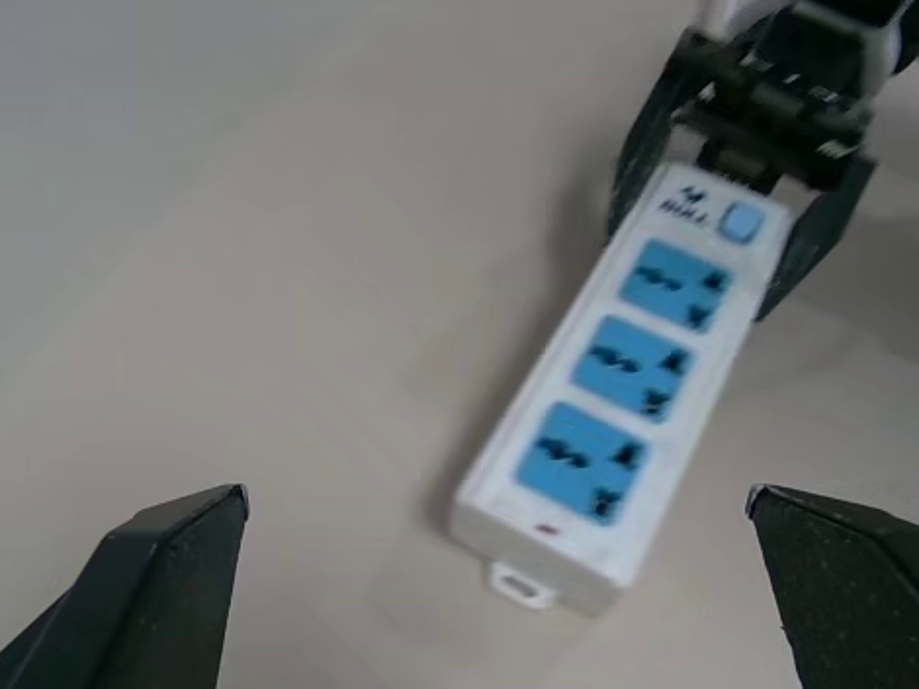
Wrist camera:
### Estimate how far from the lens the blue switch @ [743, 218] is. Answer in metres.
roughly 0.285 metres

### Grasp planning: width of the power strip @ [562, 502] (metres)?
roughly 0.057 metres

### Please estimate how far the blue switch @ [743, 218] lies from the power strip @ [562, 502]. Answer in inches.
roughly 5.5 inches

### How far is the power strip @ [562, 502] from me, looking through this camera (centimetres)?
roughly 23.1 centimetres

